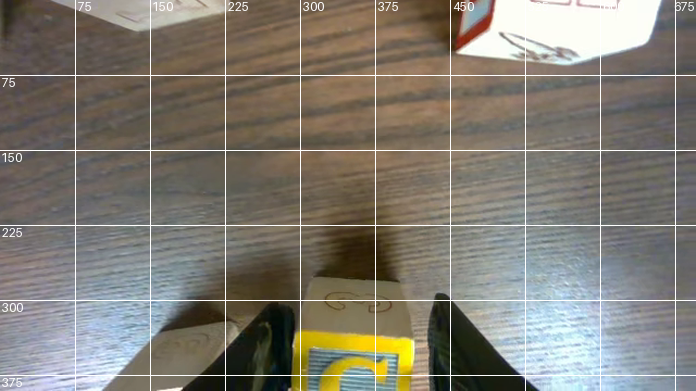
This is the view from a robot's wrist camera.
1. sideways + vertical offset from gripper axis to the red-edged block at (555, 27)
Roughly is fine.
right by 0.04m / up by 0.07m
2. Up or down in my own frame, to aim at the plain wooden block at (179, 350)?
down
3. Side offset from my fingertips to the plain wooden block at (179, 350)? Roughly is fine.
left by 0.05m
